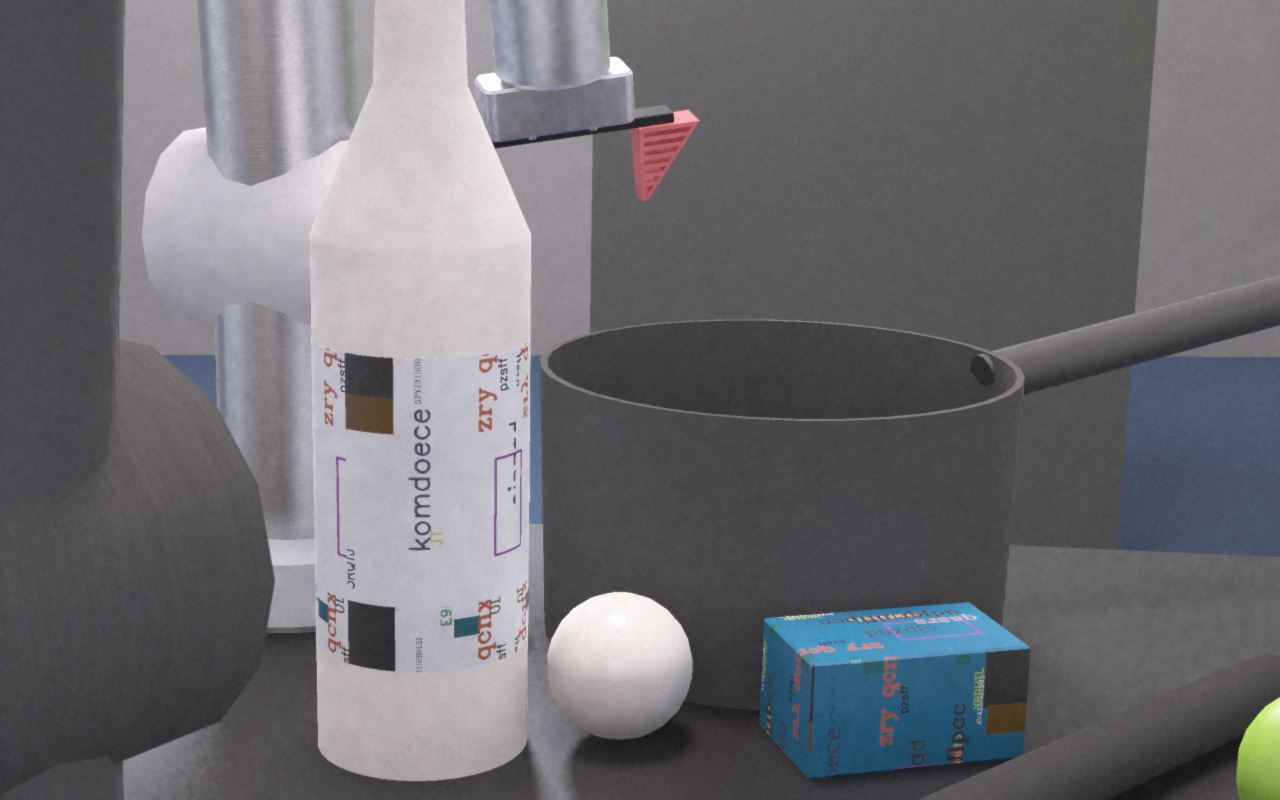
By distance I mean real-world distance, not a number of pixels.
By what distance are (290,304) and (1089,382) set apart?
1907 millimetres

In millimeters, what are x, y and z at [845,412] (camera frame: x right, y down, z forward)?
(95, 6, 940)

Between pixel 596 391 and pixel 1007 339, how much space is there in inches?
69.33

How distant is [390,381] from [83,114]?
10.90 inches

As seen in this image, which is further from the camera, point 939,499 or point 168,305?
point 168,305

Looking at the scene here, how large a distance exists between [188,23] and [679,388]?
3486 mm

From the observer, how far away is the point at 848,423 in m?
0.749

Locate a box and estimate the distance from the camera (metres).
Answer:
(893, 689), 0.715 metres

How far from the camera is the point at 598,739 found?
0.746 m

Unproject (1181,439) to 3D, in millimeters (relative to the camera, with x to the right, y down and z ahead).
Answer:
(1011, 74, 3794)

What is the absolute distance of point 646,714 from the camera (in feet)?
2.378

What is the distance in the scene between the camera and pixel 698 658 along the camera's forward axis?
0.777 meters

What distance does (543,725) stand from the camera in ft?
2.486

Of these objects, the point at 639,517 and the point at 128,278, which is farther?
the point at 128,278

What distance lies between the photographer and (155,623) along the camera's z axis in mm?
433

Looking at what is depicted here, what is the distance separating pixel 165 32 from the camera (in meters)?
4.199

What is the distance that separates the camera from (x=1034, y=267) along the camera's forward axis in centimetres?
257.2

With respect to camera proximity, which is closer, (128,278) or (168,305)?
(168,305)
